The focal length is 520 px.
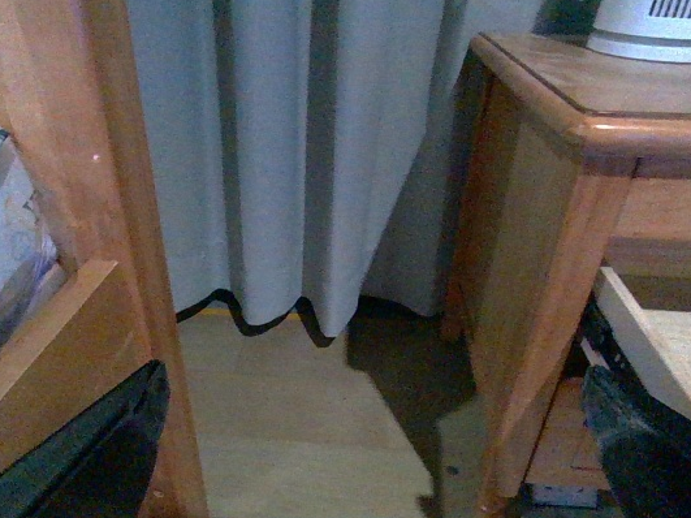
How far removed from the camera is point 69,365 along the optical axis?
0.29 meters

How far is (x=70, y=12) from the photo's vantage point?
0.27m

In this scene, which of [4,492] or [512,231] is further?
[512,231]

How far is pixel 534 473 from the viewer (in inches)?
20.85

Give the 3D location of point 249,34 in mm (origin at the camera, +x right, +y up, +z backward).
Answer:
(-119, 277, -642)

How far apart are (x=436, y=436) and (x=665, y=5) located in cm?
57.7

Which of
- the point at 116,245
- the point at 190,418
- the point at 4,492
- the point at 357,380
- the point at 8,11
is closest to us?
the point at 4,492

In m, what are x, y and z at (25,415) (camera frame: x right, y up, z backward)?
(-0.161, -0.079, -0.250)

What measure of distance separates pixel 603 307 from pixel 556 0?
0.46 metres

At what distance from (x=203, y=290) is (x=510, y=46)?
0.59m

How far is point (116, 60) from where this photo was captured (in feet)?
1.01

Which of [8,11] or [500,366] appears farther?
[500,366]

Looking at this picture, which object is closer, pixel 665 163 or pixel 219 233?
pixel 665 163

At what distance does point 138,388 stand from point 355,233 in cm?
71.6

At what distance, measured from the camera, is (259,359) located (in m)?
0.86

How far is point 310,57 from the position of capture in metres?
0.70

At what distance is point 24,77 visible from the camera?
0.951 feet

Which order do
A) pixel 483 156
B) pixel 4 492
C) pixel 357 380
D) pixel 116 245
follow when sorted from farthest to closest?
1. pixel 357 380
2. pixel 483 156
3. pixel 116 245
4. pixel 4 492

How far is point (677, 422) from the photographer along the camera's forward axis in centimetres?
8.3

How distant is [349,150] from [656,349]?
47.3cm

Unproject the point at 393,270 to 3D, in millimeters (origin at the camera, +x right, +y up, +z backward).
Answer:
(85, -20, -927)

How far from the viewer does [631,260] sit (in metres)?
0.42

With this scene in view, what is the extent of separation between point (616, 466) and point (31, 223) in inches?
12.30
